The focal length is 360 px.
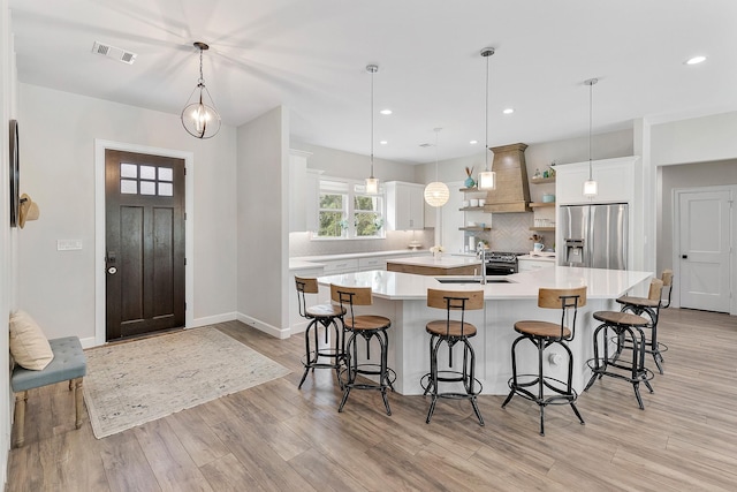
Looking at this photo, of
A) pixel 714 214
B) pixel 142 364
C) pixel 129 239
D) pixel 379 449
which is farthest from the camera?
pixel 714 214

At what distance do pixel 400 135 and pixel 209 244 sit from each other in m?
3.53

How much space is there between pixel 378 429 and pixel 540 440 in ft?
3.63

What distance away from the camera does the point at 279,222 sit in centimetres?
467

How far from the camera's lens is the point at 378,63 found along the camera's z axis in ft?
11.5

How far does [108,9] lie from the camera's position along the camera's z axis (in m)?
2.64

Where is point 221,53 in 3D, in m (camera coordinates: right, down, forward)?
(-1.34, -1.76, 3.28)

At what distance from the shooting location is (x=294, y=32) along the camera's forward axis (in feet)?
9.68

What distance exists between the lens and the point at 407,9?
265 cm

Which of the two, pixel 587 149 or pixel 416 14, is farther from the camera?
pixel 587 149

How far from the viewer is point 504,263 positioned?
21.3 feet

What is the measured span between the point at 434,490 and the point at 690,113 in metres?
6.06

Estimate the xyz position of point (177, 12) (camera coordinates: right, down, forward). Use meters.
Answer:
(-1.42, -1.74, 2.67)

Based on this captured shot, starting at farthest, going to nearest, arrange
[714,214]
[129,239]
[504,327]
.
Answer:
[714,214] > [129,239] > [504,327]

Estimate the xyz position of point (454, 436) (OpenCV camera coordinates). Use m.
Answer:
(0.60, 1.32, 2.48)

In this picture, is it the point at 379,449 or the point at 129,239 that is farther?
the point at 129,239

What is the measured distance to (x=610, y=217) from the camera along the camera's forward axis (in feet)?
17.6

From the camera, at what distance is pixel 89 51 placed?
325 centimetres

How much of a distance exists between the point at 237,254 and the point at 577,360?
4.65 meters

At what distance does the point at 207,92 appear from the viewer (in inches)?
164

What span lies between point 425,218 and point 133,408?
6.72 metres

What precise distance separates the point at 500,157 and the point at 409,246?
2802 millimetres
